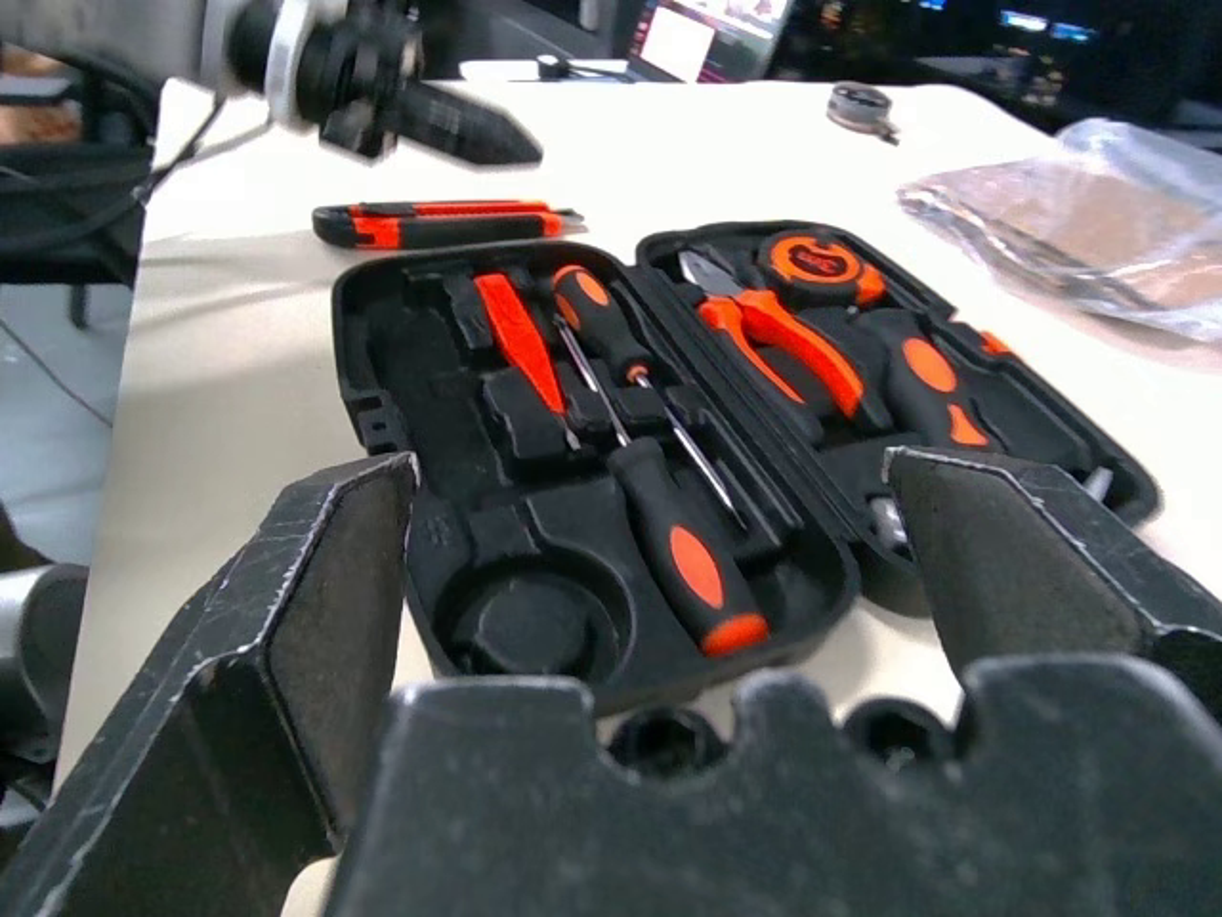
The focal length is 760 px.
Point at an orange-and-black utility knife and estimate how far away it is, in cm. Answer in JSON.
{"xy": [449, 226], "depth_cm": 42.2}
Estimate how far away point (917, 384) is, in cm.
31.4
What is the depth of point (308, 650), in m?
0.063
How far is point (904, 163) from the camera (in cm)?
61.6
